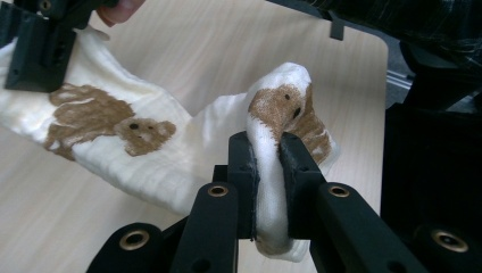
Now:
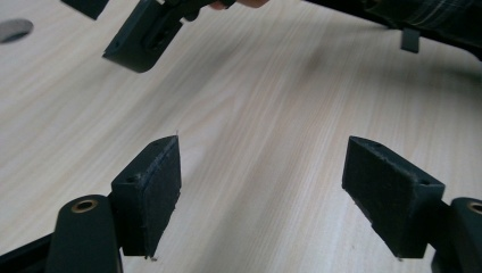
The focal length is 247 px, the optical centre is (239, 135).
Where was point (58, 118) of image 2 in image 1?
hidden
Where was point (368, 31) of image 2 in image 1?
[306, 20]
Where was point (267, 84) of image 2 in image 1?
[224, 74]
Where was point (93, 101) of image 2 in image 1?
hidden
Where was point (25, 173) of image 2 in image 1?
[33, 163]
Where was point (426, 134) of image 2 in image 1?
[345, 106]
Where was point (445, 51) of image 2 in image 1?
[362, 38]
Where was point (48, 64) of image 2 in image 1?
hidden
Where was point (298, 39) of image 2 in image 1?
[248, 32]
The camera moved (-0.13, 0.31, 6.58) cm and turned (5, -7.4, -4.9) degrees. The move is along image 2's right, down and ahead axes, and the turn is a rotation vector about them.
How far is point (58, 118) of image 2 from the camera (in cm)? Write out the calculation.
Match in image 1: hidden, so can't triangulate
Depth ≈ 22.5 cm
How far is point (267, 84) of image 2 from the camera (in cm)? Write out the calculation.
Match in image 1: (224, 74)
Lens distortion: small
Without the rotation = (224, 74) rotated by (-5, 7.4, 4.9) degrees = (260, 97)
Parallax in y = 97 - 84 = 13 px
Pixels from centre = 97 - 135 = -38 px
Depth = (focal length × move down - pixels from centre × move ahead) / parallax = (247 × 0.31 - (-38) × 6.58) / 13 = (76.57 - (-250.04)) / 13 = 326.61 / 13 = 25.1 cm
